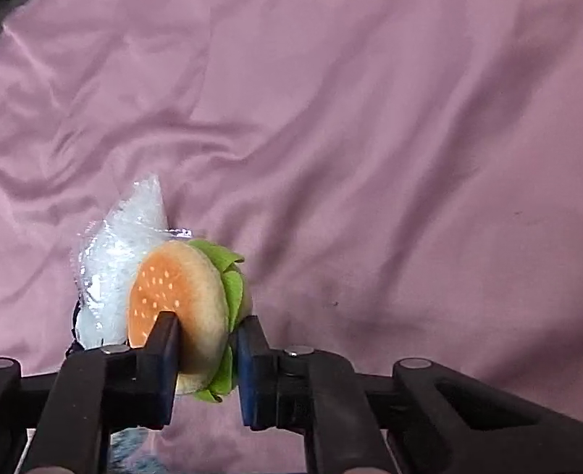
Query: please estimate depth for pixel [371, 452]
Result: around 68 millimetres
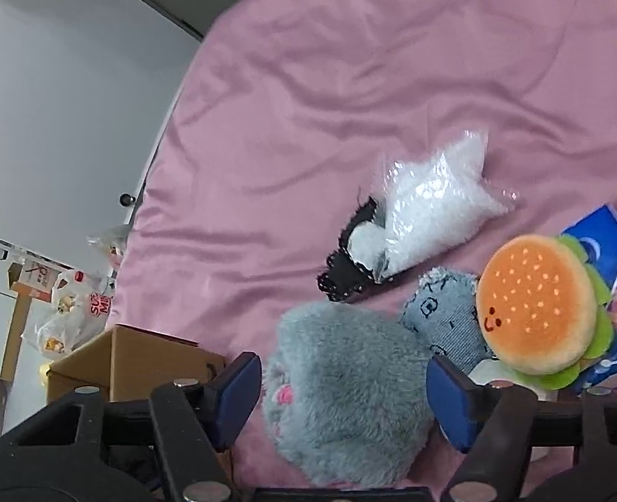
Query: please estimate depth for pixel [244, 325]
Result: around 323 millimetres
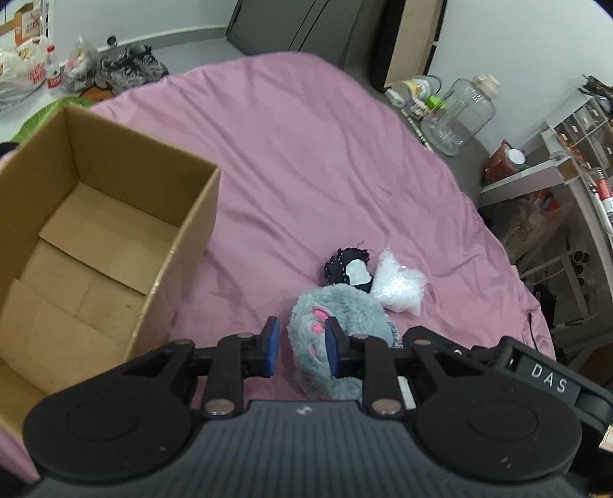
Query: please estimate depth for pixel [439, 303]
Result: around 319 millimetres
